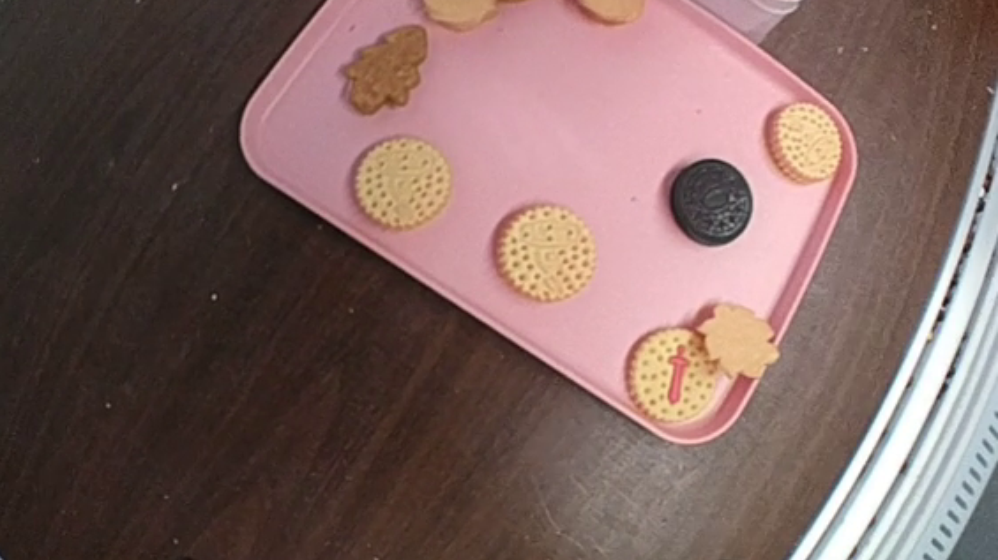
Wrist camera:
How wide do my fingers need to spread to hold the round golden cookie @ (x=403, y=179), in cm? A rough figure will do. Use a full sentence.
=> The real-world width of the round golden cookie @ (x=403, y=179) is close to 5 cm.
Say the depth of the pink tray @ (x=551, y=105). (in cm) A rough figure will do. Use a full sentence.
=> The pink tray @ (x=551, y=105) is at a depth of 30 cm.
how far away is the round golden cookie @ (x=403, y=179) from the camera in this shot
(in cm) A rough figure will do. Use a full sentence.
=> The round golden cookie @ (x=403, y=179) lies at roughly 29 cm from the camera.
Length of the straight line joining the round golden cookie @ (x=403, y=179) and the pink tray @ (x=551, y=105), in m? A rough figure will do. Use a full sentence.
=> From the round golden cookie @ (x=403, y=179) to the pink tray @ (x=551, y=105) it is 0.09 m.
